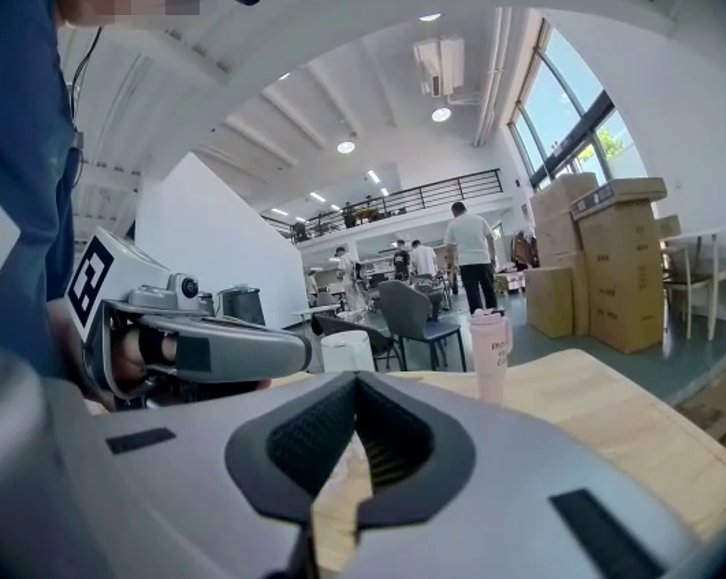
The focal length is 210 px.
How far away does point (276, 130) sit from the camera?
14.145 ft

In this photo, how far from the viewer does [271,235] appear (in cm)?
442.4

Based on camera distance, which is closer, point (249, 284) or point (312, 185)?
point (249, 284)

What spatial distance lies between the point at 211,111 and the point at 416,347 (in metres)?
3.255

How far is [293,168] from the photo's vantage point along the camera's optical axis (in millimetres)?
5710

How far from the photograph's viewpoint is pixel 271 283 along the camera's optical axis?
4.078 metres

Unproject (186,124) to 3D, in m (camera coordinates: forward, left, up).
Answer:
(1.040, 1.444, 1.311)

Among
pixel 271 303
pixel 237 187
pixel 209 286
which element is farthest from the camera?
pixel 237 187

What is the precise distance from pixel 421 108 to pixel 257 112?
4242mm

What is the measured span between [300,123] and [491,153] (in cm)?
543.9

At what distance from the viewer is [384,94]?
376.9 centimetres

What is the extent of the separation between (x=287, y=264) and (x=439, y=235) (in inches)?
166.64

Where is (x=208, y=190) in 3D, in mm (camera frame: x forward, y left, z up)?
(2823, 2706, 1686)

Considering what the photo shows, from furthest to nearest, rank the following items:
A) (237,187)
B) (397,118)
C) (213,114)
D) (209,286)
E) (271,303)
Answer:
(237,187) → (397,118) → (271,303) → (209,286) → (213,114)

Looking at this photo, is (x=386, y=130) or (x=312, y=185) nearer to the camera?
(x=386, y=130)

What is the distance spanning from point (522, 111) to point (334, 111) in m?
4.616

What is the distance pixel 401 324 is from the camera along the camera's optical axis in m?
1.406

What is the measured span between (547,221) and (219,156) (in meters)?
7.113

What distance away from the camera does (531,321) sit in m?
2.000

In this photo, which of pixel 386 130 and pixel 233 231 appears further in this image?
pixel 386 130

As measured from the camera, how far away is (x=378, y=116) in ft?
14.890

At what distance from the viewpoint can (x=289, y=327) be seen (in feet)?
14.115

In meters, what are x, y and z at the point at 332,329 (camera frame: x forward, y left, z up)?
(1.238, 0.181, -0.247)
